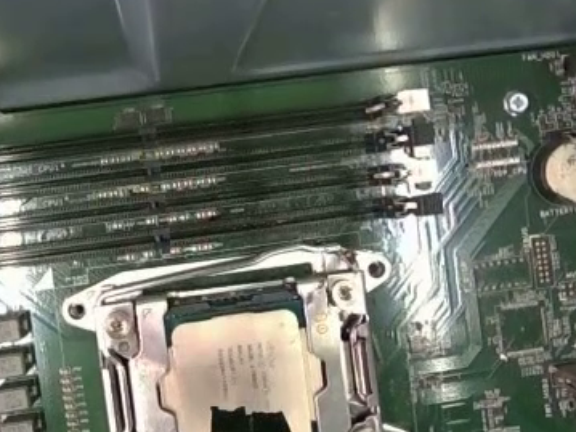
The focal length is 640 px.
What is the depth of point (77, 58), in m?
0.14
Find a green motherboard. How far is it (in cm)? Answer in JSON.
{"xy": [527, 272], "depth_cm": 20.6}
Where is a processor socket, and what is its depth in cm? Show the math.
Pixel: (263, 333)
Edge pixels: (106, 395), (373, 358)
Size in the image = √((373 - 106)² + (395 - 358)²) = 270 px
Real size ≈ 8.4 cm
Distance from the camera = focal length × real size / size in the image = 640 × 8.4 / 270 = 19.9 cm
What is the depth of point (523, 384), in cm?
20.6
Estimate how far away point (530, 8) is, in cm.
14.5
